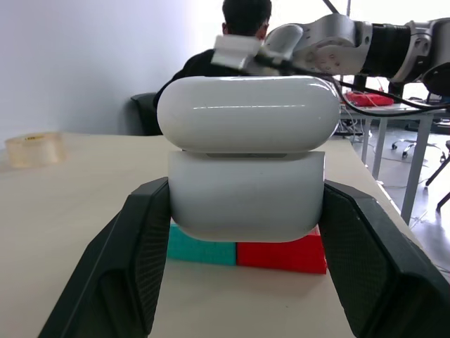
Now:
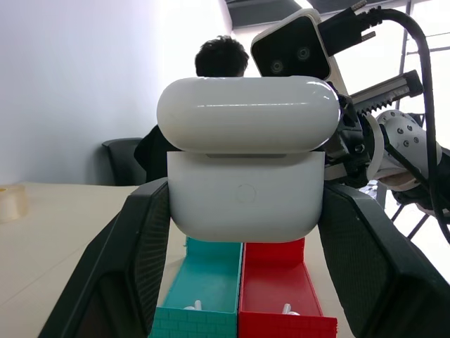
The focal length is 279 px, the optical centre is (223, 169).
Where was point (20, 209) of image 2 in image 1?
[58, 154]
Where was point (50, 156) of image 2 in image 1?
[83, 108]
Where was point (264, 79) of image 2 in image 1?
on the gripper
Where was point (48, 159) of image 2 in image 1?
[81, 111]
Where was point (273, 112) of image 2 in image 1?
moved
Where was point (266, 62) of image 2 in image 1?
out of view
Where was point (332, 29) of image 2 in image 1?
out of view
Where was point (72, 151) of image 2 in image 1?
[102, 103]
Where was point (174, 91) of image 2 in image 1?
on the gripper
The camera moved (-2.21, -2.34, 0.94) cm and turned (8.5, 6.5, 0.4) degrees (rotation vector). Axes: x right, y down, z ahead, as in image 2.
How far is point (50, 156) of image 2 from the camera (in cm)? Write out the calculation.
Match in image 1: (83, 108)
Lens distortion: small
Corrected for the turn = (83, 108) rotated by (-8.5, -6.5, -0.4) degrees = (44, 149)
Parallax in y = 149 - 156 = -7 px, too small to triangulate
Depth by eye ≈ 85.1 cm
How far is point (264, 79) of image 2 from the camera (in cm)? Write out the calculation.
Match in image 1: it moves with the camera, so can't triangulate
Depth by eye ≈ 8.0 cm
